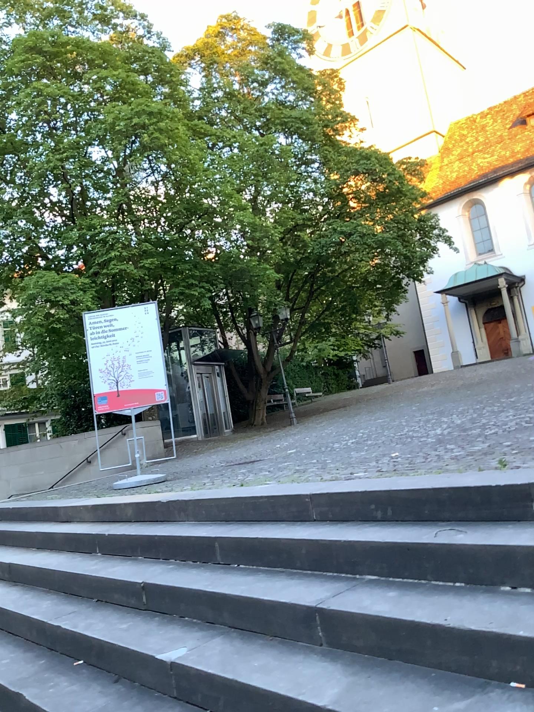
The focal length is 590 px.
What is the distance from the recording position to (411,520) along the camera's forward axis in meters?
2.53

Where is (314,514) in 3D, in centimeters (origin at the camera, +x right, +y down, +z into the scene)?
(25, 85, 301)

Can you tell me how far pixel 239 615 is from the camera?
2514mm

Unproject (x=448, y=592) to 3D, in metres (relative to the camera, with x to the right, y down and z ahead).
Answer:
(0.62, 0.84, 2.02)

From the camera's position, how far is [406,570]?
2256 millimetres

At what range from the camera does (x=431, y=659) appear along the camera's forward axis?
1828 millimetres

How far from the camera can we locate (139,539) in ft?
12.5

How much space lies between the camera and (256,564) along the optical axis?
9.40ft

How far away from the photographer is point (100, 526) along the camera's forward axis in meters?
4.28

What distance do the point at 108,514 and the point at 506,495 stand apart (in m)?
3.02

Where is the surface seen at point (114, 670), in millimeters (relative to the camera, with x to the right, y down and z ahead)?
(-692, 1469, 2689)

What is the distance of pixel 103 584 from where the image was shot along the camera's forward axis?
11.3 ft

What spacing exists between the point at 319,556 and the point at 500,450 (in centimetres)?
172

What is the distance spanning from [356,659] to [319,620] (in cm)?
24

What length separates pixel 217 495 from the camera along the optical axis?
3.76 meters
